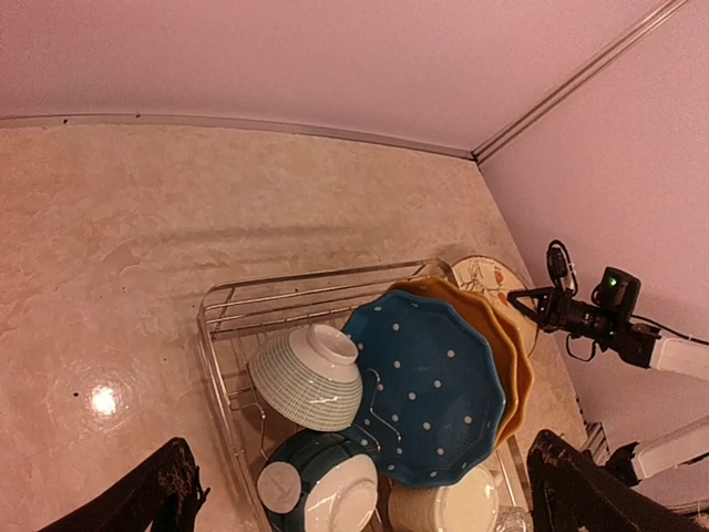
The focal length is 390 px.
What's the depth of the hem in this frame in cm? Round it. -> no hem in this image
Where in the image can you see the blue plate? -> (427, 382)
